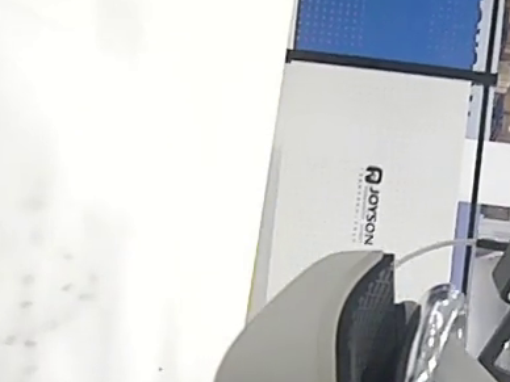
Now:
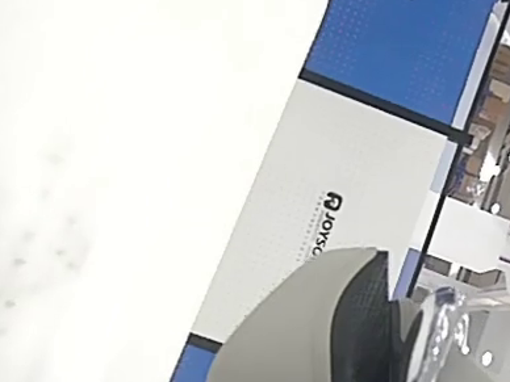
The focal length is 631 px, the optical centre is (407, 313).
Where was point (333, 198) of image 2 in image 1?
[372, 172]
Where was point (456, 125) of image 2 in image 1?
[478, 68]
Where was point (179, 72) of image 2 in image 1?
[140, 93]
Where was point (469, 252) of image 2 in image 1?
out of view
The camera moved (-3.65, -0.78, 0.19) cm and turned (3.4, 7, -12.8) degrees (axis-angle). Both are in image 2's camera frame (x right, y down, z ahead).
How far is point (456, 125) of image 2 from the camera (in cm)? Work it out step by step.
Same point in image 1: (478, 68)
Lens distortion: small
With the camera's turn undone = (478, 68) rotated by (-3.4, -7, 12.8) degrees = (447, 125)
Shift in x = 447 - 456 = -9 px, too small to triangulate
Depth by eye ~ 307.0 cm
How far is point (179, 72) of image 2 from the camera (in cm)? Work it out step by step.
Same point in image 1: (140, 93)
Lens distortion: small
With the camera's turn undone = (140, 93) rotated by (-3.4, -7, 12.8) degrees = (106, 59)
Shift in x = 106 - 179 = -73 px
Pixels from centre = 106 - 407 = -301 px
Depth = (focal length * move right - pixels from centre * move ahead) / shift = (631 * (-3.65) - (-301) * 0.19) / (-73) = (-2303.15 - (-57.19)) / (-73) = -2245.96 / (-73) = 30.8 cm
